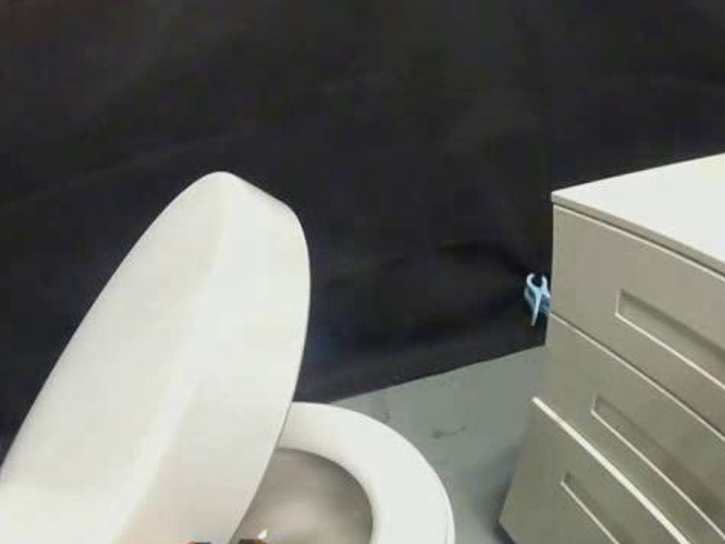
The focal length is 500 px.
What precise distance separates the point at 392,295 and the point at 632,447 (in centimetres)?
76.1

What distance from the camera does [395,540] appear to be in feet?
1.116

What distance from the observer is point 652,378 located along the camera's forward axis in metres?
0.399

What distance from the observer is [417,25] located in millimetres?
933

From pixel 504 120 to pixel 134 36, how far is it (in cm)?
79.0

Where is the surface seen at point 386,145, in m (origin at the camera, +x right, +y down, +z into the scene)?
(0.060, -0.297, 1.010)

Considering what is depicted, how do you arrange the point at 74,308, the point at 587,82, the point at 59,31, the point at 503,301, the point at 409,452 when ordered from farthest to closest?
the point at 503,301
the point at 587,82
the point at 74,308
the point at 59,31
the point at 409,452

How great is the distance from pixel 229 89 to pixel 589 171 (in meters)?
0.854

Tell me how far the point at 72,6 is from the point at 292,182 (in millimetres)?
570

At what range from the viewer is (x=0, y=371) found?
886 millimetres

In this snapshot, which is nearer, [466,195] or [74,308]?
[74,308]

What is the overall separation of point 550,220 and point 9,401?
142.9 centimetres

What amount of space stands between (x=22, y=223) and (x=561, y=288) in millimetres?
888

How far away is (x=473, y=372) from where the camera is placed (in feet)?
3.637

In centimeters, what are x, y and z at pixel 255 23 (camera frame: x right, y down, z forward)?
(-15.6, -53.4, 81.6)

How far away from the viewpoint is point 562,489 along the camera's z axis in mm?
540

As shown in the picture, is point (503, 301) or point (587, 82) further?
point (503, 301)

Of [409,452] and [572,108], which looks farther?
[572,108]

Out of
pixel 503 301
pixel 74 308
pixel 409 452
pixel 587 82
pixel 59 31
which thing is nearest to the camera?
pixel 409 452

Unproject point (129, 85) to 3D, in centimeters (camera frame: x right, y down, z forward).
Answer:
(-37.8, -39.8, 77.0)

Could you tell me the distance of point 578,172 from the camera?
1.154 m

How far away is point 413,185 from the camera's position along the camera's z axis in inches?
42.09

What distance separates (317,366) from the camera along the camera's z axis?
1153mm
